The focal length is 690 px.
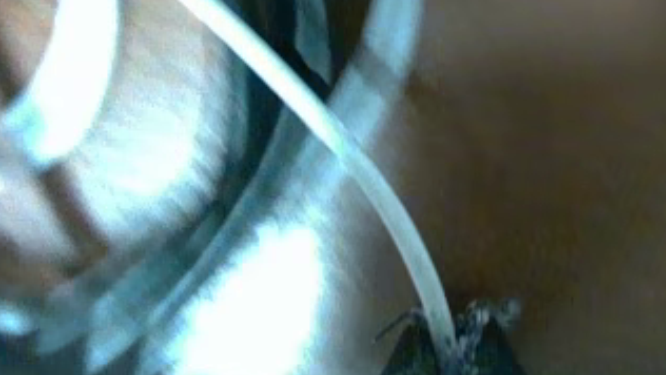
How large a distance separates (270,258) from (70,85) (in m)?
0.040

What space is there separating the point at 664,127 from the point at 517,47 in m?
0.022

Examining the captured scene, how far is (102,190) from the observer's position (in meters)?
0.111

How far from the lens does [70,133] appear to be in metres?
0.110

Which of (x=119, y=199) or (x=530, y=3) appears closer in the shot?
(x=530, y=3)

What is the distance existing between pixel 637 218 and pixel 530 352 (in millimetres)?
24

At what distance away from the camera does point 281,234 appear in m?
0.105

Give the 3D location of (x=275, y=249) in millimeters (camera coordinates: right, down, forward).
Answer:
(-8, 9, 106)

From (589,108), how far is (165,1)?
0.204 ft

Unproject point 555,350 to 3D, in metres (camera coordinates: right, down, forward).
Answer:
(0.031, 0.023, 0.094)

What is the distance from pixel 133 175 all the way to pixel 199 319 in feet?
0.079

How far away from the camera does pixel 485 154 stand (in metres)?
0.090

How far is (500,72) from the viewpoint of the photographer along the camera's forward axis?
0.287 ft

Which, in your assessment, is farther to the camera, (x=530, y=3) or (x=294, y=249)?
(x=294, y=249)

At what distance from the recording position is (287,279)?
4.19 inches

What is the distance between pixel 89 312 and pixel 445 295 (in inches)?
2.23

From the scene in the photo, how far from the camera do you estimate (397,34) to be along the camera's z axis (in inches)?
3.56

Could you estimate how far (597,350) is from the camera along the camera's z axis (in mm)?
93

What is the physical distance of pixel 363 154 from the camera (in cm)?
9.6

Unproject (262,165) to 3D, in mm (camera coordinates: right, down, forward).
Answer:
(-10, -3, 103)

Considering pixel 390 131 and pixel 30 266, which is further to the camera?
pixel 30 266
